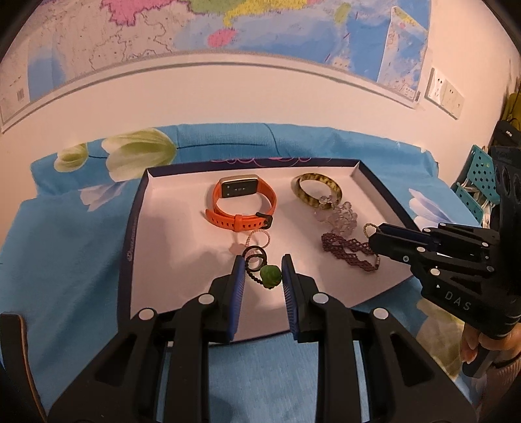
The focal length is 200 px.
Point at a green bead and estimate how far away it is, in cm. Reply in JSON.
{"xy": [270, 273], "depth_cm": 12.1}
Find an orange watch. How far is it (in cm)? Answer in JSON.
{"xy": [239, 185], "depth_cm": 21.2}
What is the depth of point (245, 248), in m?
0.176
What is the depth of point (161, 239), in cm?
16.8
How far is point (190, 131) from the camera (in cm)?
25.9
